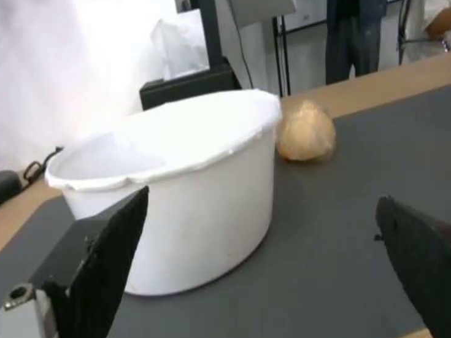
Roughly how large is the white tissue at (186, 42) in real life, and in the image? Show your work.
Actual size ≈ 10.6 cm
Edges: (157, 51), (204, 38)
Size in the image = √((204 - 157)² + (51 - 38)²) = 49 px
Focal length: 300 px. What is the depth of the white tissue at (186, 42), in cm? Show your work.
Distance = focal length × actual size / size in the image = 300 × 10.6 / 49 = 64.9 cm
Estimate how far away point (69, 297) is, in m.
0.075
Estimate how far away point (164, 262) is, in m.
0.233
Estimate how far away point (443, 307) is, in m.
0.088
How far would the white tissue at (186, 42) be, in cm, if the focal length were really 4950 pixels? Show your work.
Distance = focal length × actual size / size in the image = 4950 × 10.6 / 49 = 1070.8 cm
